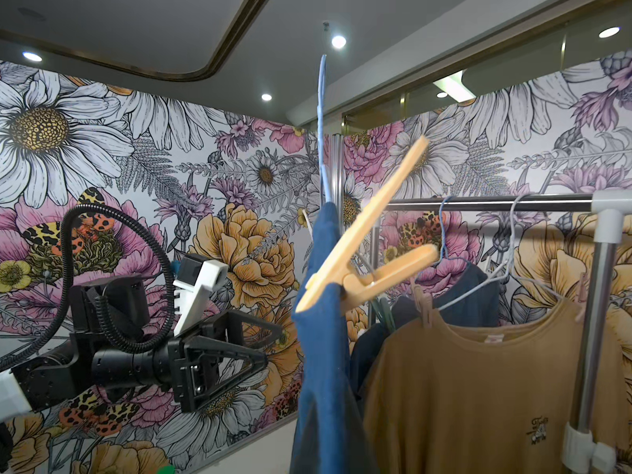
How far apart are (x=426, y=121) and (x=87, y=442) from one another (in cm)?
113.7

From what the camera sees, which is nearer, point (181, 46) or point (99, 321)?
point (99, 321)

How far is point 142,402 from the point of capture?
70.9 centimetres

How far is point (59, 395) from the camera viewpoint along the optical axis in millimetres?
309

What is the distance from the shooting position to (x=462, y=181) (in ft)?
2.124

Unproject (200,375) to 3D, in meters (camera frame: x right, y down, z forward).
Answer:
(-0.117, 0.132, 0.273)

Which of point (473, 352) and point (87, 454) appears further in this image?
point (87, 454)

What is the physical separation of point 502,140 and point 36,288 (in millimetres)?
1041

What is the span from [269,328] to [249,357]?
0.318 ft

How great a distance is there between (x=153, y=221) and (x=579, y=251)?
932mm

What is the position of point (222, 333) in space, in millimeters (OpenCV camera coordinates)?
(-121, 118, 349)

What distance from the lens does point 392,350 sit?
1.184 feet

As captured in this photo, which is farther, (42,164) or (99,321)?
(42,164)

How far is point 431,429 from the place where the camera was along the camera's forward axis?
1.185 feet

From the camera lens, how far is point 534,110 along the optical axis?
0.526 meters

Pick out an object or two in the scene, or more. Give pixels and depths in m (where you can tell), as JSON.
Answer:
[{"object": "tan t-shirt", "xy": [493, 390], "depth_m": 0.365}, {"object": "pale blue hanger", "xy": [320, 123]}]

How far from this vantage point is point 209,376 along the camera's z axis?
0.279 m

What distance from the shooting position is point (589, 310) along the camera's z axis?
0.996ft
